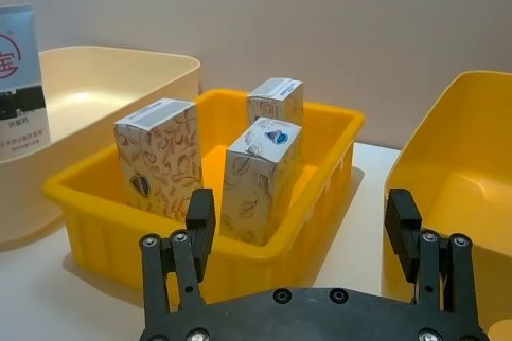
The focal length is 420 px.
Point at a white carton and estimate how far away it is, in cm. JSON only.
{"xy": [158, 138], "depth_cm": 30.8}
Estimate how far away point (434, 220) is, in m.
0.383
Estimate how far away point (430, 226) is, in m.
0.376
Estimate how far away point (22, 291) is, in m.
0.292
